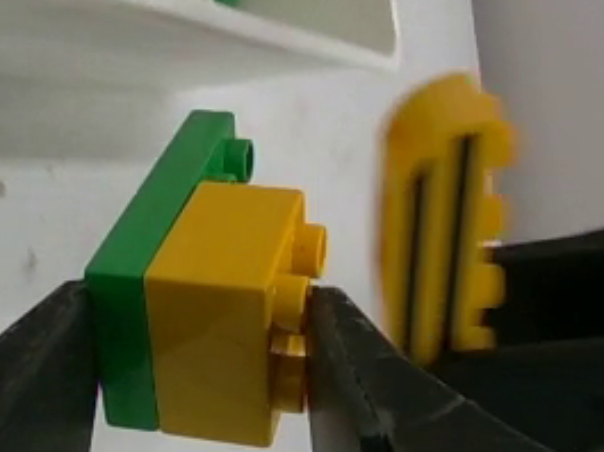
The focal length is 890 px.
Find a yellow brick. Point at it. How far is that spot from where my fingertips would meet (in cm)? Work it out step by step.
Where the fingertips would meet: pixel (215, 304), depth: about 14.9 cm
Yellow brick: pixel (229, 279), depth: about 13.0 cm
Ahead = object depth - fingertip depth = 13.0 - 14.9 = -1.9 cm
Right of the fingertips: about 0.3 cm
Down from the fingertips: about -0.6 cm
Total distance = sqrt(ahead^2 + right^2 + down^2) = sqrt((-1.9)^2 + 0.3^2 + (-0.6)^2) = 2.0 cm
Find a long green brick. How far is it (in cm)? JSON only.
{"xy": [203, 149], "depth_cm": 17.2}
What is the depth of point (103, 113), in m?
0.328
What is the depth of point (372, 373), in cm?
10.2
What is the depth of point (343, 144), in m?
0.507
